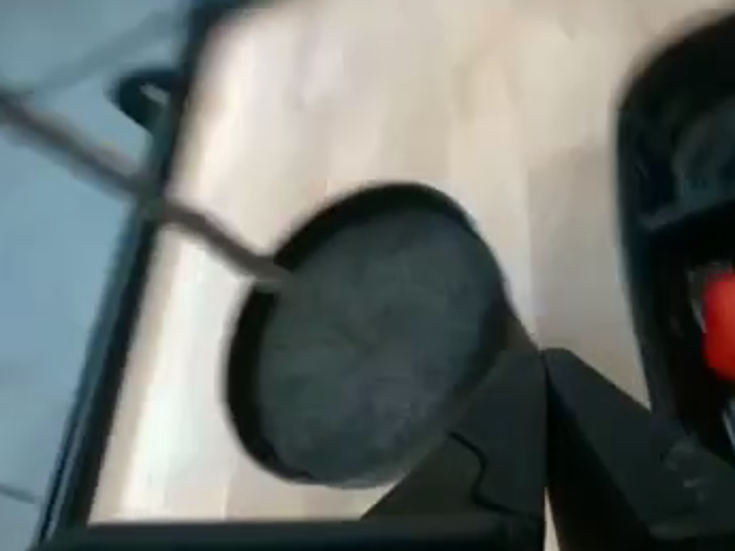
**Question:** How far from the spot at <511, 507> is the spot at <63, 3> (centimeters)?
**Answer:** 441.9

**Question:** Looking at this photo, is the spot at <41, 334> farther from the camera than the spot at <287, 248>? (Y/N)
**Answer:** Y.

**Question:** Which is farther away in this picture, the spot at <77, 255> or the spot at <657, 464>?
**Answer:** spot at <77, 255>

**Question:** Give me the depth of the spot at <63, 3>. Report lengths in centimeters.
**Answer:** 391.4

